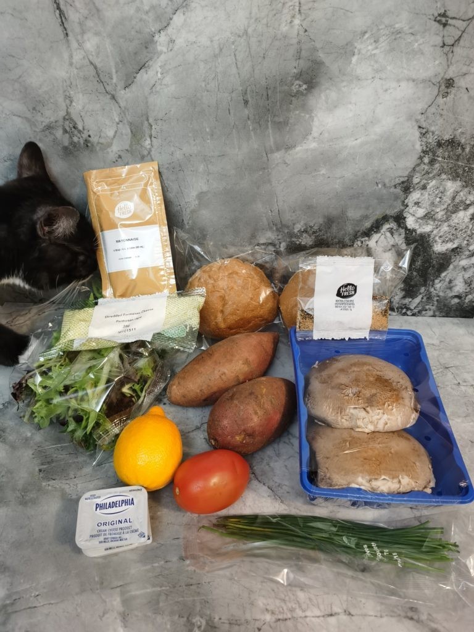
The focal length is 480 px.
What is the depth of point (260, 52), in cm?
44.5
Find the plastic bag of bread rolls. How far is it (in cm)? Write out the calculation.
Position in the image: (228, 286)
Edge pixels: (174, 234), (268, 323)
Span in the image = sqrt((268 - 174)^2 + (323 - 234)^2) = 129 px
Actual span: about 14.3 cm
Depth = focal length * actual span / span in the image = 480 * 14.3 / 129 = 53.2 cm
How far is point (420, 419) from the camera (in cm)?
43.9
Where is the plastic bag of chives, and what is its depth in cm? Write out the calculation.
Position in the image: (344, 538)
Edge pixels: (200, 527), (458, 552)
Span in the image = sqrt((458 - 200)^2 + (552 - 527)^2) = 259 px
Actual span: about 20.4 cm
Depth = focal length * actual span / span in the image = 480 * 20.4 / 259 = 37.8 cm
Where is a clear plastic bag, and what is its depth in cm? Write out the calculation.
Position in the image: (99, 373)
Edge pixels: (20, 411), (198, 325)
Span in the image = sqrt((198 - 20)^2 + (411 - 325)^2) = 198 px
Actual span: about 19.6 cm
Depth = focal length * actual span / span in the image = 480 * 19.6 / 198 = 47.5 cm
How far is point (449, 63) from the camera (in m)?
0.435
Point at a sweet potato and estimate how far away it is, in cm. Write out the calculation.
Position in the image: (222, 368)
Edge pixels: (168, 399), (278, 337)
Span in the image = sqrt((278 - 168)^2 + (399 - 337)^2) = 126 px
Actual span: about 12.7 cm
Depth = focal length * actual span / span in the image = 480 * 12.7 / 126 = 48.4 cm
